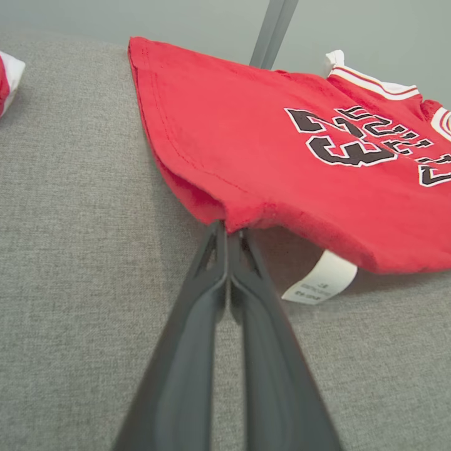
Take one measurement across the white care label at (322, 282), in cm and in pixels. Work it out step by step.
True span ≈ 2.9 cm
Endpoints: (303, 303), (344, 260)
Span in pixels = √((344 - 303)² + (303 - 260)²) = 59 px
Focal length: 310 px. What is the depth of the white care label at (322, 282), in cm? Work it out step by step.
Distance = focal length × true span / span in pixels = 310 × 2.9 / 59 = 15.2 cm
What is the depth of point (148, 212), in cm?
18.0
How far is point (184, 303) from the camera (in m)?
0.07
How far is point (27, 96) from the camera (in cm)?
22.0
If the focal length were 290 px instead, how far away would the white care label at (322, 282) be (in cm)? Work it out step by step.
Distance = focal length × true span / span in pixels = 290 × 2.9 / 59 = 14.3 cm
